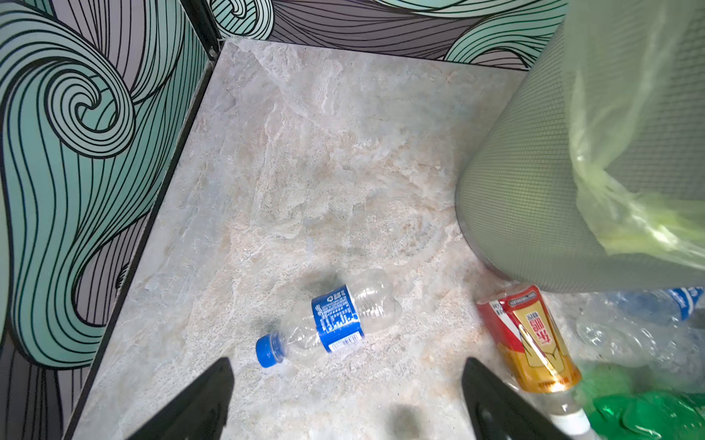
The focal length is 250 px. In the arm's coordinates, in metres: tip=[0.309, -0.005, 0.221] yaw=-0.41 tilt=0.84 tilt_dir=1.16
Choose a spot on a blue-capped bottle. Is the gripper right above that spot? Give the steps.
Blue-capped bottle: pixel (326, 323)
Where the gripper would land: (344, 345)
Offset right in the picture ≈ -0.017 m
Offset up in the picture ≈ 0.020 m
Picture right, in the arm's axes = (cos(yaw), sin(yaw)) = (cos(-0.41), sin(-0.41)) = (0.917, -0.399)
Picture up, in the arm's axes = (-sin(yaw), cos(yaw)) = (0.399, 0.917)
Move = offset right × picture right + offset up × picture up = -0.017 × (0.917, -0.399) + 0.020 × (0.399, 0.917) = (-0.008, 0.025) m
New position = tip + move = (0.309, -0.005) + (-0.008, 0.025) = (0.301, 0.020) m
Length of the move = √((-0.008)² + 0.025²) = 0.026 m
Lined up (within 0.02 m)? 0.026 ≥ 0.02, so no
